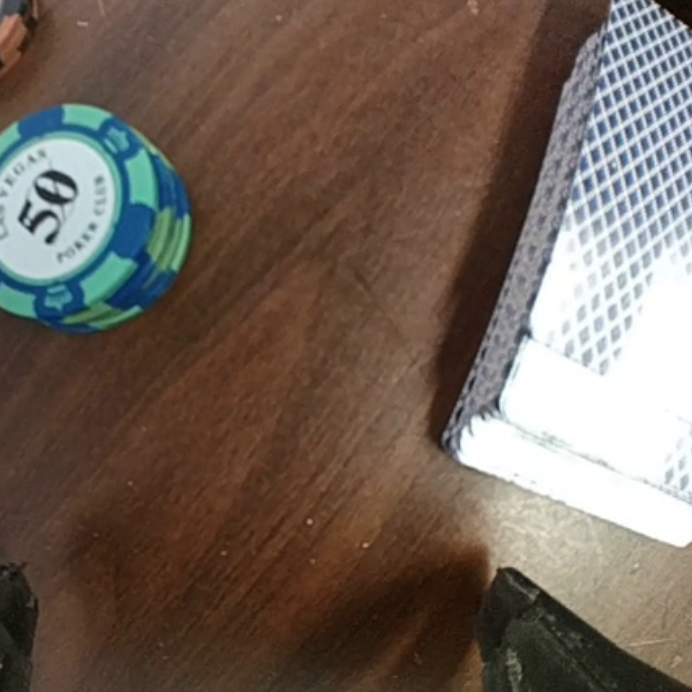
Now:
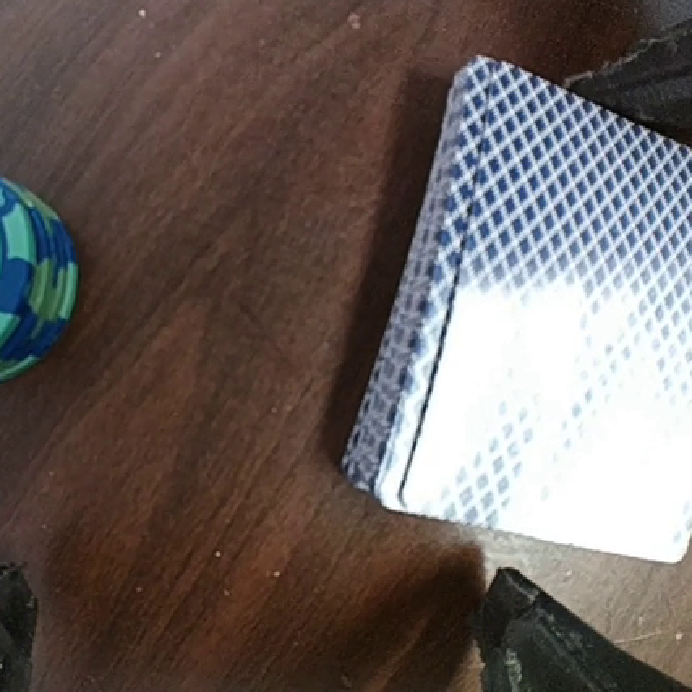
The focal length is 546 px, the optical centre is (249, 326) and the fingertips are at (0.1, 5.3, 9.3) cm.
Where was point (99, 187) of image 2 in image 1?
[216, 142]
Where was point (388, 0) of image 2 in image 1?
out of view
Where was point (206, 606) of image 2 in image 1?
[291, 574]
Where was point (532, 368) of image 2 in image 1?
[640, 349]
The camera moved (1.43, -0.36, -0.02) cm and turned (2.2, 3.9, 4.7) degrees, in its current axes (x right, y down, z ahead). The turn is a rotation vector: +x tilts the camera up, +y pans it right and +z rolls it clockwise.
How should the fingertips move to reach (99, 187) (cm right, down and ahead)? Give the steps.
In image 1: (216, 142)
Lens distortion: too large to triangulate
Estimated depth ≈ 11.0 cm
Right of the camera ≈ -3.2 cm
Down from the camera ≈ -2.9 cm
From the fingertips = (right, down, depth) − fingertips = (-3.2, -2.9, 11.0) − (0.1, 5.3, 9.3) = (-3.3, -8.2, 1.7) cm
Between the fingers? no
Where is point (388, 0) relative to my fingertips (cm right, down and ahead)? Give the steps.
In image 1: out of view, so can't triangulate
Estimated depth ≈ 11.1 cm
Right of the camera ≈ 3.3 cm
Down from the camera ≈ -7.7 cm
From the fingertips = (right, down, depth) − fingertips = (3.3, -7.7, 11.1) − (0.1, 5.3, 9.3) = (3.2, -13.0, 1.8) cm
Between the fingers? no
